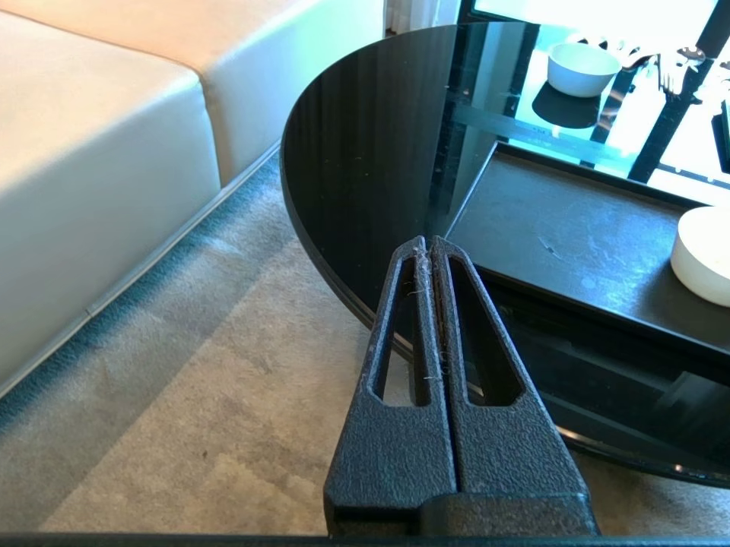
[INFO] lens-to-tray at (568, 228) distance (cm): 56
[INFO] the point at (589, 80) to the tray at (568, 228) dist (cm): 36
[INFO] lens-to-point at (610, 171) distance (cm): 66
[INFO] the point at (516, 106) range from camera (cm): 78
[INFO] nearer item, the point at (729, 384) vs the point at (291, 442): point at (729, 384)
[INFO] the point at (549, 295) range from camera (cm): 47
[INFO] the point at (589, 80) distance to camera (cm): 78
